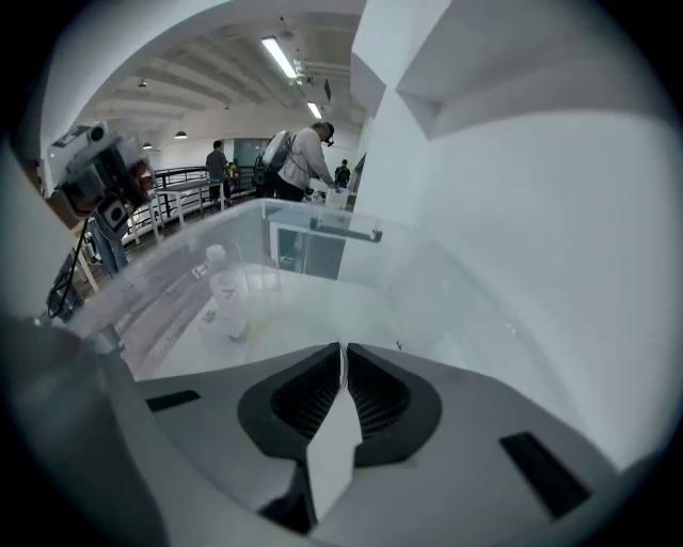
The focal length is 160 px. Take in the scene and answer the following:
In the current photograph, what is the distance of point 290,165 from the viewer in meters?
1.305

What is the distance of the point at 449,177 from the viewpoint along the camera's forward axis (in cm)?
35.0

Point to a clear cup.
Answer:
(228, 299)

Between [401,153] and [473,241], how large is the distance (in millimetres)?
415

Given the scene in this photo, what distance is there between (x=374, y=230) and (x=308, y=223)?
0.155m

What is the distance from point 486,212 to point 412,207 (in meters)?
0.336

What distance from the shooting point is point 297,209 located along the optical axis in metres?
0.336

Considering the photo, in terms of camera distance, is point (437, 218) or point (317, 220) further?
point (437, 218)

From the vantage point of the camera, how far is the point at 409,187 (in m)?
0.539

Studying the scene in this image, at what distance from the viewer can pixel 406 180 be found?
1.733 feet

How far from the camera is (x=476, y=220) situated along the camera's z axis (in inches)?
10.53

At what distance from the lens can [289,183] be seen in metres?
1.403

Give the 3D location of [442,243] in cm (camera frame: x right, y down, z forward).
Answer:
(25.4, -7.4, 37.9)

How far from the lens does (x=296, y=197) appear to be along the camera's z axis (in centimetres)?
154.7

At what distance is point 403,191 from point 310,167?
1.208 metres

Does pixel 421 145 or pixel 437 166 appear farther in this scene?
pixel 421 145

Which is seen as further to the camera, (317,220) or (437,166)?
(437,166)

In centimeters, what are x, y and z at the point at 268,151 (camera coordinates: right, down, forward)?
(-70.5, -111.1, 120.3)
